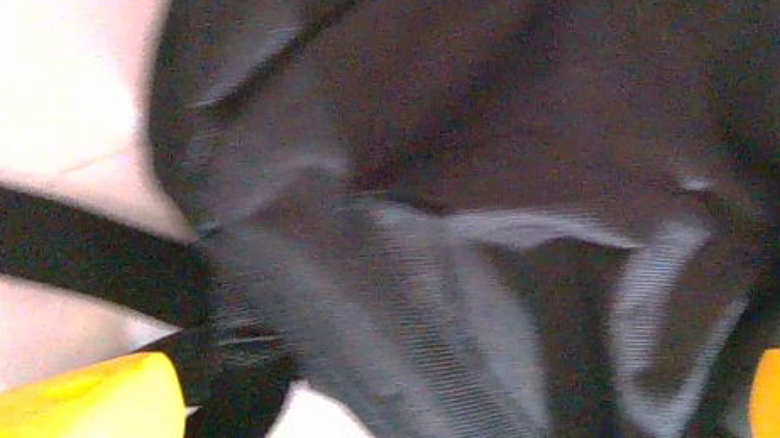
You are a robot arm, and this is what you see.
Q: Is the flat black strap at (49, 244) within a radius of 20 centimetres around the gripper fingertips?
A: yes
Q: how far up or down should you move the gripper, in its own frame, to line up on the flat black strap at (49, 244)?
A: down 3.8 centimetres
